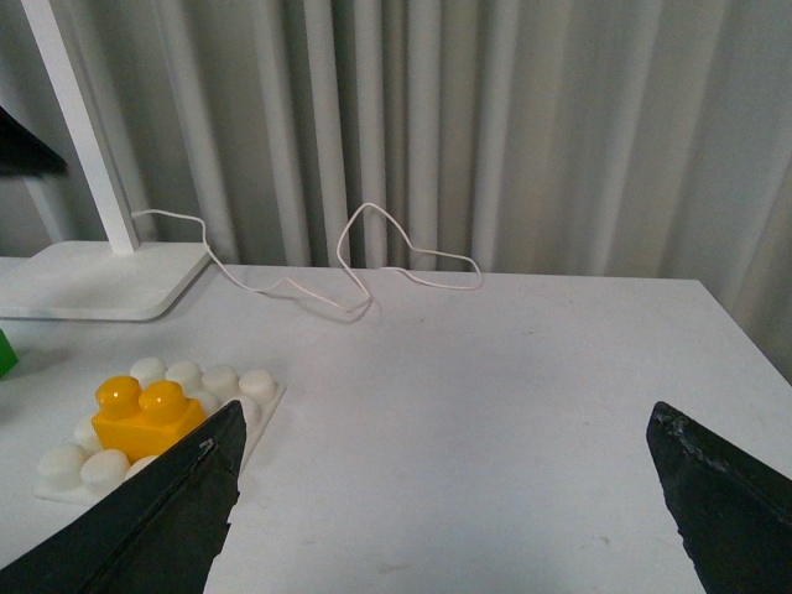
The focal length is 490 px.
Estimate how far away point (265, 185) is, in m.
0.615
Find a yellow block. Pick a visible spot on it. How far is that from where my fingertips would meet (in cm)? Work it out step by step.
Where the fingertips would meet: at (435, 413), depth: about 10.0 cm
Yellow block: at (139, 423), depth: about 30.8 cm
Ahead = object depth - fingertip depth = 30.8 - 10.0 = 20.8 cm
Right of the fingertips: about -17.0 cm
Down from the fingertips: about 5.4 cm
Distance = sqrt(ahead^2 + right^2 + down^2) = sqrt(20.8^2 + (-17.0)^2 + 5.4^2) = 27.4 cm
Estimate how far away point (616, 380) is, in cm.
41.2
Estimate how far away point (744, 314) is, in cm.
60.6
